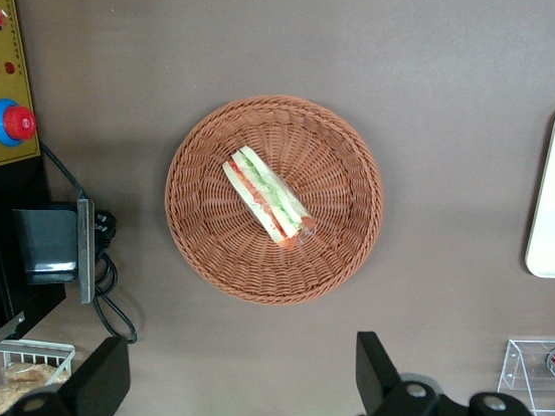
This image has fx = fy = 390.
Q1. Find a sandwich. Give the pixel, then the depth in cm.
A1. (264,196), 48.0 centimetres

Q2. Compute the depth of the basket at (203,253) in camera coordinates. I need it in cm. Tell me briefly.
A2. Approximately 56.8 centimetres.

